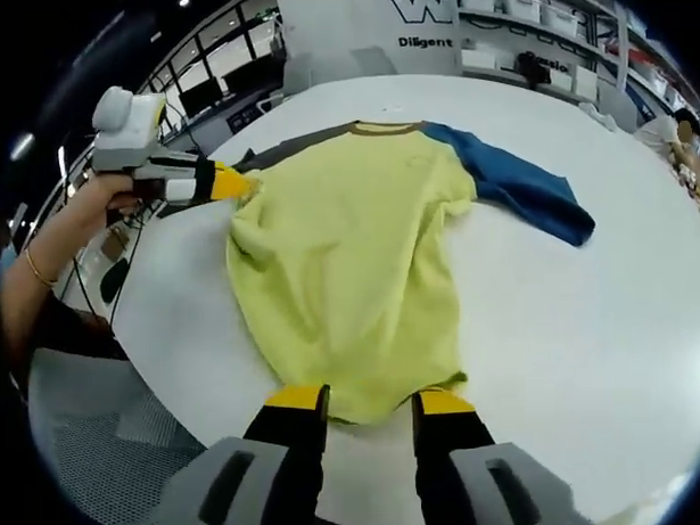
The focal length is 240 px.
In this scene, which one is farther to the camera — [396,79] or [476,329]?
[396,79]

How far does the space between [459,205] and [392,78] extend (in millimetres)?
865

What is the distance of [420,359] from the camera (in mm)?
129

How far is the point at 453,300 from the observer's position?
0.150m

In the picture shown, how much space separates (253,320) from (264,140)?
45.0 cm

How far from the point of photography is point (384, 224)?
204 mm

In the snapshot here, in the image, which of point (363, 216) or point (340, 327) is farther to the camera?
point (363, 216)

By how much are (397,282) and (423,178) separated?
14.5 centimetres

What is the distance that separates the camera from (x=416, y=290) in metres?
0.157

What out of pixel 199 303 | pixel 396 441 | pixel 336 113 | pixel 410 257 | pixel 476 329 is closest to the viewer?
pixel 396 441

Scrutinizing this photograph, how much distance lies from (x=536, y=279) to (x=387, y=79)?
92.8 centimetres

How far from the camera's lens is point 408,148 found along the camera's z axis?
29.3cm

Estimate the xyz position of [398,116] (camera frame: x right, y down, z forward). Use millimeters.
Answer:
(89, -282, 393)

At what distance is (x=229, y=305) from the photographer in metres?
0.197

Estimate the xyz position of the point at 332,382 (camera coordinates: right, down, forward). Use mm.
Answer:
(-11, 72, 132)

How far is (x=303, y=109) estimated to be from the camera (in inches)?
22.91

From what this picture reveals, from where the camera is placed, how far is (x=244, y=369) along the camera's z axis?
156 millimetres

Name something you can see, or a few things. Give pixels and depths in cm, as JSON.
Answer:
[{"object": "hem", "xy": [363, 412], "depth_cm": 11.8}, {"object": "shirt", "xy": [352, 255], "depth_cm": 18.6}]
